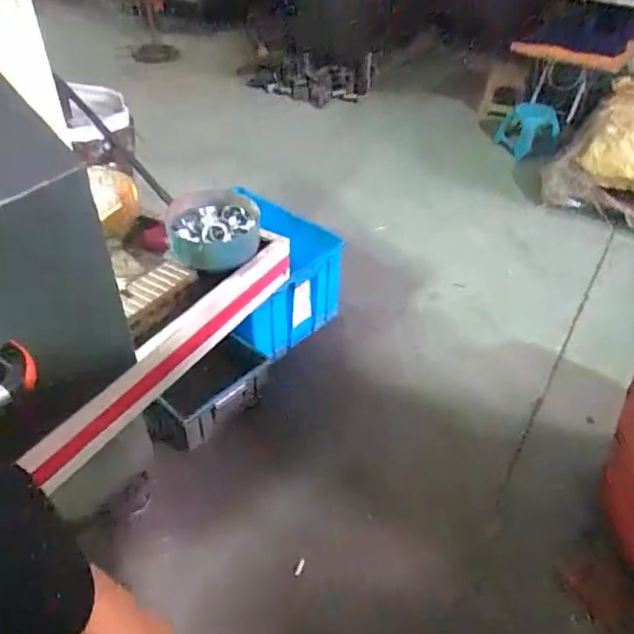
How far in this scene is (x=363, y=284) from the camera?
2.18 metres

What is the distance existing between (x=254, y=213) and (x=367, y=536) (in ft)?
3.28

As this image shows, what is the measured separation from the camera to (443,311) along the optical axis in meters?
2.14

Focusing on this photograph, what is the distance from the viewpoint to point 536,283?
7.052 ft

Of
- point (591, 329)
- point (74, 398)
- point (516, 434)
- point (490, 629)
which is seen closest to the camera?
point (74, 398)

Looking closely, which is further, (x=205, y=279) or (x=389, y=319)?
(x=389, y=319)

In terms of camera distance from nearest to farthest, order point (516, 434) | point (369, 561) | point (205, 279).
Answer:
1. point (205, 279)
2. point (369, 561)
3. point (516, 434)

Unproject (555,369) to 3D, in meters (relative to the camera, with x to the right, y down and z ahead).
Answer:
(0.846, 0.187, 1.936)

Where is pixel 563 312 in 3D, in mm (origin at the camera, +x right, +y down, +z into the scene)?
(931, -18, 2063)

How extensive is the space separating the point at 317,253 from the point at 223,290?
716mm

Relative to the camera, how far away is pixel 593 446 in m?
1.70

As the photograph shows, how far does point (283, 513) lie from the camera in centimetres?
163.4

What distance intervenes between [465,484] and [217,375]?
0.94 meters

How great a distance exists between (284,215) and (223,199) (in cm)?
46.7

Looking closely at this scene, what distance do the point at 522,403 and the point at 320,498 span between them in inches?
30.01

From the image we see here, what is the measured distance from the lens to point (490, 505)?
1.64 metres

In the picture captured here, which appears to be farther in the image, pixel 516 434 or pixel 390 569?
pixel 516 434

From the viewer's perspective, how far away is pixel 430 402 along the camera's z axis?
1929mm

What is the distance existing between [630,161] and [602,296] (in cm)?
59.5

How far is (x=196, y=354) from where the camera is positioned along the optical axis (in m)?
1.07

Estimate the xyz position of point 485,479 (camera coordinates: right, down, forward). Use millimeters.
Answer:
(522, 503, 1689)

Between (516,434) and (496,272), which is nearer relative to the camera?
(516,434)

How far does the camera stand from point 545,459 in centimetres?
169.5
